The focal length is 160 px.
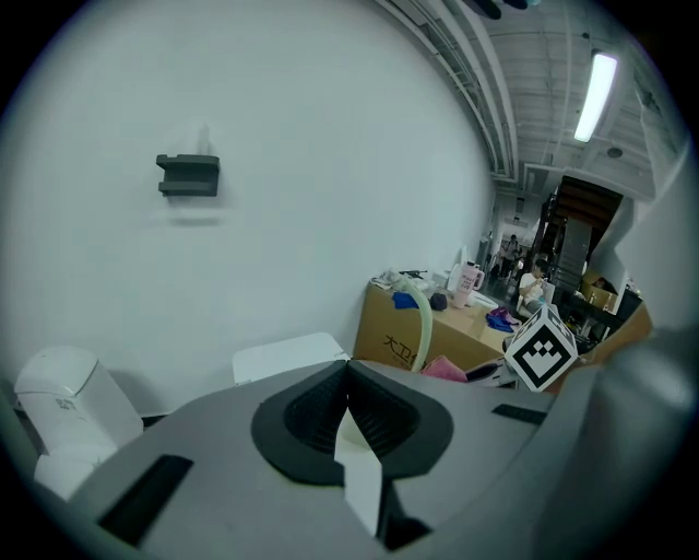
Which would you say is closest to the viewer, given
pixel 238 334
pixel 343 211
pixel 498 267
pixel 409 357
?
pixel 238 334

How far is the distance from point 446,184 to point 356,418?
1.545 meters

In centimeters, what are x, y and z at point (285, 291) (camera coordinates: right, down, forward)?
(-24.0, 3.7, 61.9)

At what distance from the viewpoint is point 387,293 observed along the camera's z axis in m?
0.823

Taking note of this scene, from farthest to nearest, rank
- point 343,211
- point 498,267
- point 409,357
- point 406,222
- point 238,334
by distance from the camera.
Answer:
point 498,267 → point 406,222 → point 409,357 → point 343,211 → point 238,334

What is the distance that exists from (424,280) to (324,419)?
109.0cm

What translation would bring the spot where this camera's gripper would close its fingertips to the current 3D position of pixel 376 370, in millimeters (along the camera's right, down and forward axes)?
(10, 0, -17)

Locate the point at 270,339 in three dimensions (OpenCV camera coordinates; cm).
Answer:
(-32.1, 24.1, 63.3)

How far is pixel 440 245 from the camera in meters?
1.316

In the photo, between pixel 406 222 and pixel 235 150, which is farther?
pixel 406 222

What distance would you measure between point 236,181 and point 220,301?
38.5 centimetres

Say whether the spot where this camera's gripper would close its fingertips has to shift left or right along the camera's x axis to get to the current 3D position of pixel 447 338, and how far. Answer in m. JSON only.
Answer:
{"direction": "right", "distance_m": 0.410}

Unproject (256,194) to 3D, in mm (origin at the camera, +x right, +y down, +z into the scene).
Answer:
(-284, -275, 441)

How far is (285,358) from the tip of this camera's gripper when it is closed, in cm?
50.1

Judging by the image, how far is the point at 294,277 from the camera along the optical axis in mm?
623

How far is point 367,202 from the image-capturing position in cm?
71.8

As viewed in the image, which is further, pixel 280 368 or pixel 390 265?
pixel 390 265

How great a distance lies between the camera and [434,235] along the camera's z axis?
46.87 inches

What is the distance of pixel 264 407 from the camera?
5.5cm

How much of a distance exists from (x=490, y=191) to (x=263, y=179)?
136.71 inches

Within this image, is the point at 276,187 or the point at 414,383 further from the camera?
the point at 276,187

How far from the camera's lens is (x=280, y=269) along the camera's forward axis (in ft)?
1.896

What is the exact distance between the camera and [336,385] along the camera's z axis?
0.091 meters

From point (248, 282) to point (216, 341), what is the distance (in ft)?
0.841

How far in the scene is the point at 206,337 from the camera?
462 millimetres

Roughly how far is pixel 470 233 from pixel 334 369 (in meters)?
2.387

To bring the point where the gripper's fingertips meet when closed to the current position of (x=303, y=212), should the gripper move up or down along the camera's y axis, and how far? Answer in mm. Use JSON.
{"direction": "up", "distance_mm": 305}
